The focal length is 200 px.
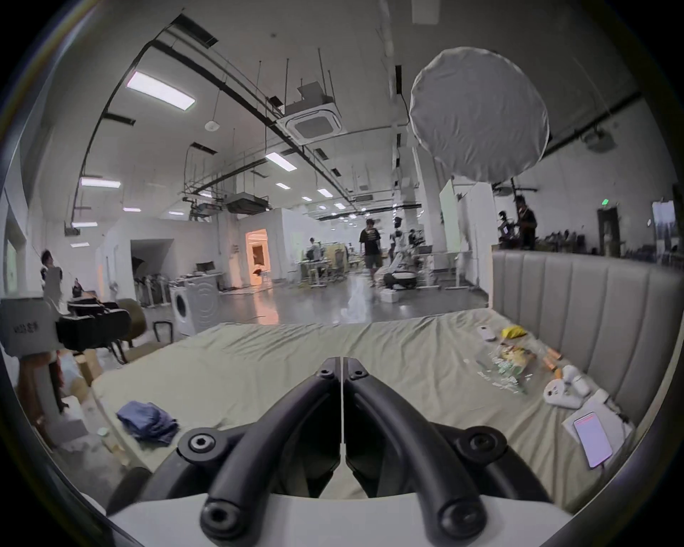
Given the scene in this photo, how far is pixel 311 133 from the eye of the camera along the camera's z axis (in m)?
2.80

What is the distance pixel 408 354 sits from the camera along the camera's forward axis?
2.357 feet

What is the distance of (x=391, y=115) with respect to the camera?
390.9 centimetres

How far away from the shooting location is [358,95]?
128.88 inches

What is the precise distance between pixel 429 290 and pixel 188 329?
13.223 feet

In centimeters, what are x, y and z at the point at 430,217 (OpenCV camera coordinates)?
(229.7, -148.1, 483.0)

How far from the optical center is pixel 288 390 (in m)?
0.57

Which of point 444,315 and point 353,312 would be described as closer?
point 444,315

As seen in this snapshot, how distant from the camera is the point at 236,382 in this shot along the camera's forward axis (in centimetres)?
60.7

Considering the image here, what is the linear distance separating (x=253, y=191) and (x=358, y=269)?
455.0 cm

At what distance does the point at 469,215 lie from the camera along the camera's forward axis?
9.911 feet

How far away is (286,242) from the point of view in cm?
626.3

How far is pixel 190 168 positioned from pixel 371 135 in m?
5.48

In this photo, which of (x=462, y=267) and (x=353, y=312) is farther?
(x=462, y=267)

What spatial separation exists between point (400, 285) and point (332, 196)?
13.884ft

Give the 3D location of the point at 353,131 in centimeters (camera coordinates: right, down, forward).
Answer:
(29.9, -380.9, 456.9)

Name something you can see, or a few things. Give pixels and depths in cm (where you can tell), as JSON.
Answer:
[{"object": "sheet", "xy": [258, 354], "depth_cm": 83.0}, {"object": "phone", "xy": [592, 438]}]

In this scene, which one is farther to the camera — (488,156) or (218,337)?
(218,337)
